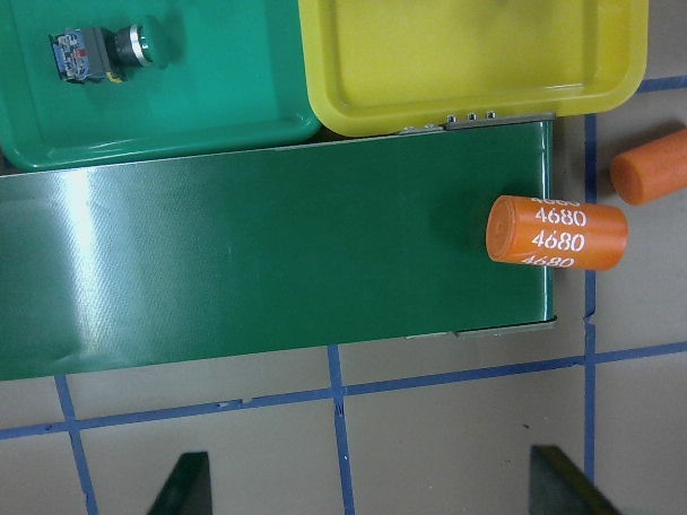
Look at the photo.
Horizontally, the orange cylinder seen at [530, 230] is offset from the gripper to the right.
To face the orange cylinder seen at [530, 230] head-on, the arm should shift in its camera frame up.
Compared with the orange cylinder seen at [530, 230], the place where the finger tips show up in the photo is lower.
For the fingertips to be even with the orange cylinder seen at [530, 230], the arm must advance 0.19 metres.
